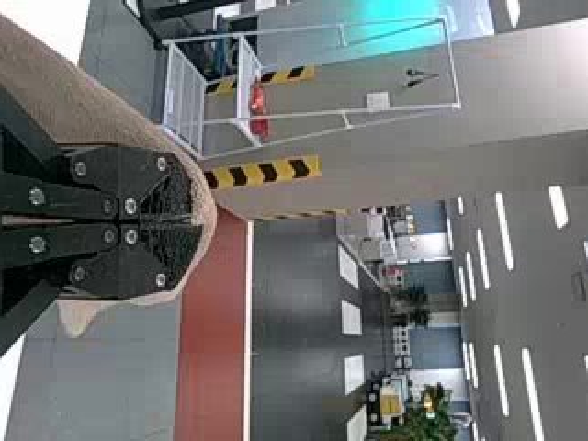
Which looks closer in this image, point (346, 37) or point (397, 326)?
point (346, 37)

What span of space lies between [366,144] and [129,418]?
1735 mm

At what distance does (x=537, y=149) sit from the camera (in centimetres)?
201.8

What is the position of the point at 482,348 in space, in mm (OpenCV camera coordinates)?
(4637, 3150, 9376)

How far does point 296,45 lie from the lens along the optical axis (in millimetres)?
2552

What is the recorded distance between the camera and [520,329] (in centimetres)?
558.4

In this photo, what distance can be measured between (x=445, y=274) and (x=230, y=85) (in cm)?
1417.9

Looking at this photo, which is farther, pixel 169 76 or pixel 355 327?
pixel 355 327

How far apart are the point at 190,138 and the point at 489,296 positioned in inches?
291.21

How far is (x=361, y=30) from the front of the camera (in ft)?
7.92

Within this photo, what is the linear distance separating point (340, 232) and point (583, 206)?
429.5cm

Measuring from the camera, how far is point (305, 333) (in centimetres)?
449.5

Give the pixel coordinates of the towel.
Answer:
[78,105]

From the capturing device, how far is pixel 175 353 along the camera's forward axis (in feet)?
7.13

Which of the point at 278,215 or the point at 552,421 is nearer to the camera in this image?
the point at 278,215

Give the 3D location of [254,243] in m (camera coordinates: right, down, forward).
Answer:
(-0.316, 0.189, 3.351)

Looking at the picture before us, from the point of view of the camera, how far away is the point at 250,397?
2981 mm

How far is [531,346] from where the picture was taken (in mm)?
5067
